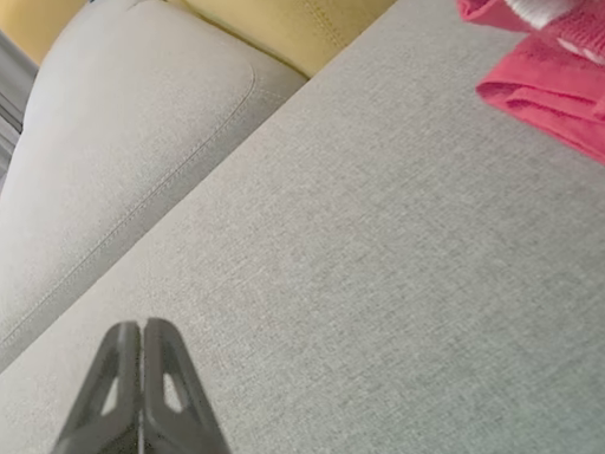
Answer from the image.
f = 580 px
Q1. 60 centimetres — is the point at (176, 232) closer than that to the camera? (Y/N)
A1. Y.

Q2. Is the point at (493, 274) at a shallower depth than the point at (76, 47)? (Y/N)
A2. Y.

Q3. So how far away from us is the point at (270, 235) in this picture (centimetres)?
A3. About 31.4 centimetres.

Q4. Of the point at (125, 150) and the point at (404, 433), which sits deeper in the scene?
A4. The point at (125, 150).

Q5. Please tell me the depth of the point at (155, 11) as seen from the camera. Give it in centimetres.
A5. About 126.4 centimetres.

